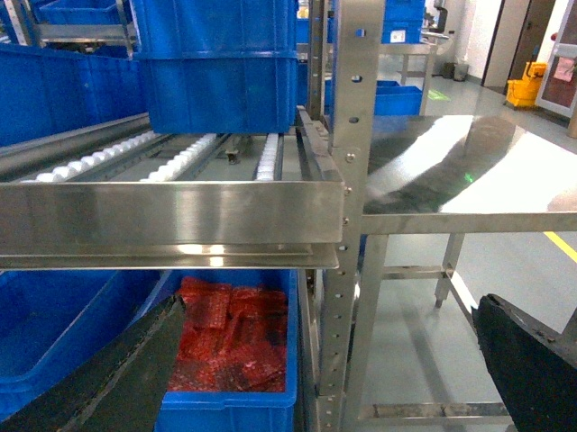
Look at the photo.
Hey, which is nearer the camera, the surface at (338, 64) or the surface at (349, 159)?
[A] the surface at (349, 159)
[B] the surface at (338, 64)
B
What is the distance between the camera and the surface at (85, 67)?
[A] 26.7 centimetres
[B] 79.7 centimetres
[C] 46.1 centimetres
B
What's the camera's distance to the surface at (190, 390)?
[A] 69.0 centimetres
[B] 48.6 centimetres
A
Tell me the distance between the camera and the surface at (207, 360).
[A] 76.7 centimetres
[B] 127.1 centimetres
A
Looking at this photo, what's the depth of the surface at (425, 364)?
[A] 272.7 centimetres
[B] 125.3 centimetres
[C] 57.5 centimetres
[D] 593.8 centimetres
B
